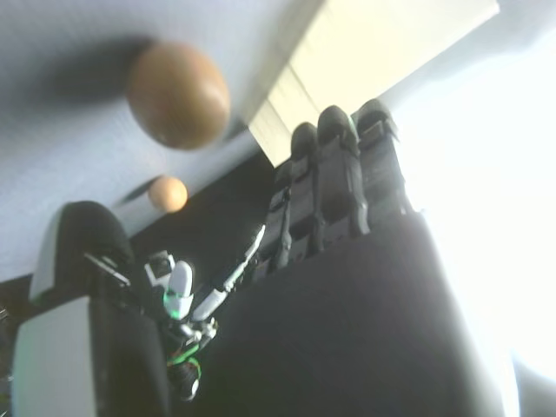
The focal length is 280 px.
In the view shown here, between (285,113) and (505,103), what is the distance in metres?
0.36

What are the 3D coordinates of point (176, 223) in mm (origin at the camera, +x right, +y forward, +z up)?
(-369, 876, -6)

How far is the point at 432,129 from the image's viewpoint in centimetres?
53.3

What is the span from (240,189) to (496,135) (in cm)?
64.7

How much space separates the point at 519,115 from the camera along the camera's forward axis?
0.43 m

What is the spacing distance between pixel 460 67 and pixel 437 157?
16.1 cm

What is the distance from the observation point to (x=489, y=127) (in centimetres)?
46.7

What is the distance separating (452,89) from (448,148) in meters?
0.10

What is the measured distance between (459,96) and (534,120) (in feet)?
0.38

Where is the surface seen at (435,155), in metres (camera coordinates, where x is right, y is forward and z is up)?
(0.269, 0.557, 0.128)

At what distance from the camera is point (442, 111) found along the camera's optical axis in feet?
1.65

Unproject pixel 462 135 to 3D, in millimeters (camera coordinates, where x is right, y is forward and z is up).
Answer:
(292, 504, 152)

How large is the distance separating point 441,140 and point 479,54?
0.15 m

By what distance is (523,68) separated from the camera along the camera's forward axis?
1.323 ft

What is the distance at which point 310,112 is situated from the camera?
0.28 meters

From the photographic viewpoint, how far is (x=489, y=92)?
0.44 m

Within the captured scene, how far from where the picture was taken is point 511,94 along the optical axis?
42.7 centimetres

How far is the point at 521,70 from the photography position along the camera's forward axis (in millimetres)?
406
